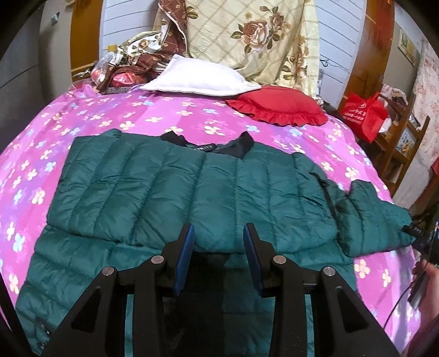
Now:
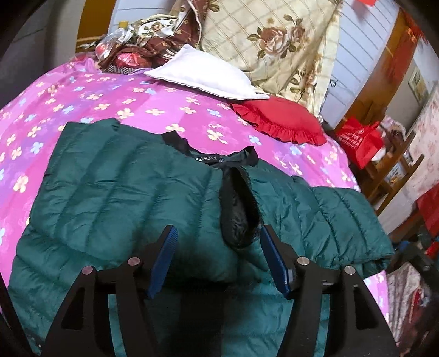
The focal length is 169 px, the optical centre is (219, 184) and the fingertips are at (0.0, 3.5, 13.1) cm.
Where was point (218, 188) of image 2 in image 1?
[212, 167]
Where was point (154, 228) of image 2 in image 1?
[153, 207]
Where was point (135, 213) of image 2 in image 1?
[136, 197]
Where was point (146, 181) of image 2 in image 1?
[145, 170]
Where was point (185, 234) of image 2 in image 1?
[180, 209]
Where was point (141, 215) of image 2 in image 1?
[141, 197]
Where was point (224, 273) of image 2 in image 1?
[221, 242]
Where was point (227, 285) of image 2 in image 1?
[226, 256]
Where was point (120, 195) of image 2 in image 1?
[123, 185]
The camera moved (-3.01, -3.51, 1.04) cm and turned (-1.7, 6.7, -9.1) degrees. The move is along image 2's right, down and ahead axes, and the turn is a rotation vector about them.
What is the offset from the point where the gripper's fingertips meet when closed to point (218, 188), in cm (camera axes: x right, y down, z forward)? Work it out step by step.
In image 1: (212, 167)
Lens distortion: small
Corrected for the turn = (212, 167) rotated by (1.7, -6.7, 9.1) degrees = (195, 159)
Shift in y = 159 - 188 = -29 px
Pixels from centre = 159 - 184 = -25 px
Depth = (focal length * move down - pixels from centre * move ahead) / shift = (169 * (-3.51) - (-25) * 1.04) / (-29) = (-593.19 - (-26)) / (-29) = -567.19 / (-29) = 19.6 cm
Right of the camera = (x - centre x) * depth / focal length = (218 - 219) * 19.6 / 169 = -0.1 cm
Down from the camera = (y - centre y) * depth / focal length = (188 - 184) * 19.6 / 169 = 0.5 cm
From the fingertips = (right, down, depth) - fingertips = (-0.1, 0.5, 19.6) - (0.0, 3.5, 13.1) = (-0.1, -3.0, 6.5) cm
If I closed now, would that point be between the fingertips? no
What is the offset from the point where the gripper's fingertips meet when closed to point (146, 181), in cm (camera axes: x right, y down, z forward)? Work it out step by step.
In image 1: (145, 170)
Lens distortion: small
Corrected for the turn = (145, 170) rotated by (1.7, -6.7, 9.1) degrees = (124, 150)
Shift in y = 150 - 181 = -31 px
Pixels from centre = 150 - 184 = -34 px
Depth = (focal length * move down - pixels from centre * move ahead) / shift = (169 * (-3.51) - (-34) * 1.04) / (-31) = (-593.19 - (-35.36)) / (-31) = -557.83 / (-31) = 18.0 cm
Right of the camera ≈ -8.3 cm
Down from the camera ≈ -0.4 cm
From the fingertips = (right, down, depth) - fingertips = (-8.3, -0.4, 18.0) - (0.0, 3.5, 13.1) = (-8.3, -3.9, 4.9) cm
If I closed now, would that point be between the fingertips? no
